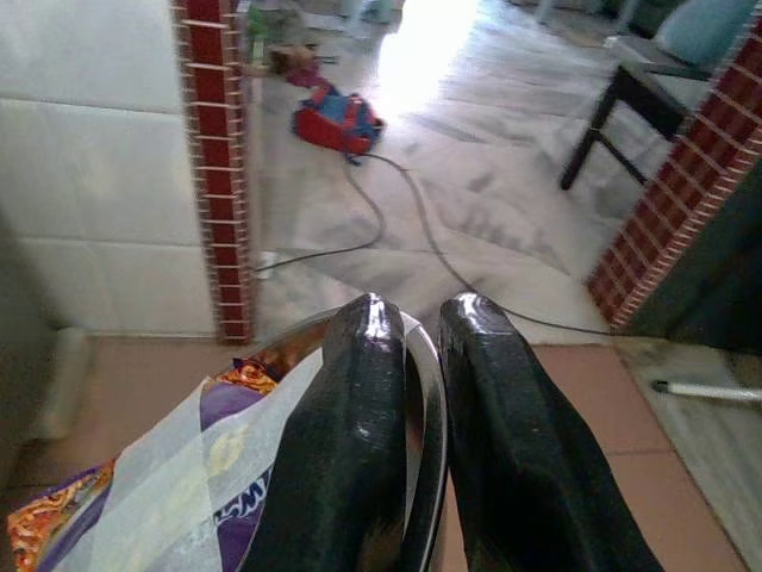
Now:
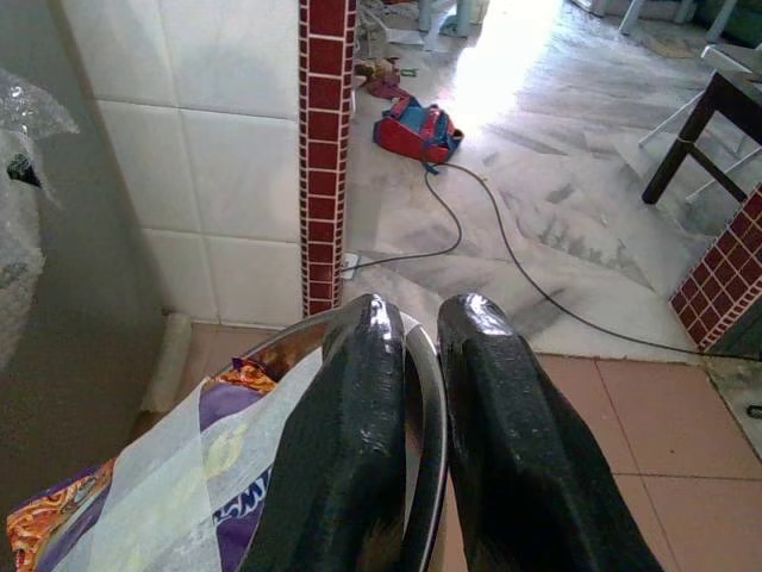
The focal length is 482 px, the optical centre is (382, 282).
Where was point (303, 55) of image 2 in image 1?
[182, 43]
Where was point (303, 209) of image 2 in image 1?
[201, 210]
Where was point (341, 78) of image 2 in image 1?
[225, 68]
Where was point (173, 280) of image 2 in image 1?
[62, 292]
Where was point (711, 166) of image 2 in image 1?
[617, 152]
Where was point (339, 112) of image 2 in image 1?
[228, 106]
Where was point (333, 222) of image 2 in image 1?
[235, 223]
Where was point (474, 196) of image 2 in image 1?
[396, 186]
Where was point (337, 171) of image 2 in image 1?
[233, 168]
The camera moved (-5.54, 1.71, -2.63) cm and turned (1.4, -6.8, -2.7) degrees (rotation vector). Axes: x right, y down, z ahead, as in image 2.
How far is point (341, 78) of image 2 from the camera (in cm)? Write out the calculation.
Same point in image 1: (225, 68)
Lens distortion: small
Without the rotation = (225, 68) rotated by (-1.4, 6.8, 2.7) degrees = (297, 82)
Shift in x = 297 - 341 = -44 px
Pixels from centre = 297 - 382 = -85 px
Depth = (focal length * move right - pixels from centre * move ahead) / shift = (482 * (-5.54) - (-85) * (-2.63)) / (-44) = (-2670.28 - 223.55) / (-44) = -2893.83 / (-44) = 65.8 cm
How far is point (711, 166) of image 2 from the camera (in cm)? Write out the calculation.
Same point in image 1: (617, 152)
Lens distortion: small
Without the rotation = (617, 152) rotated by (-1.4, 6.8, 2.7) degrees = (697, 169)
Shift in x = 697 - 711 = -14 px
Pixels from centre = 697 - 382 = 315 px
Depth = (focal length * move right - pixels from centre * move ahead) / shift = (482 * (-5.54) - 315 * (-2.63)) / (-14) = (-2670.28 - (-828.45)) / (-14) = -1841.83 / (-14) = 131.6 cm
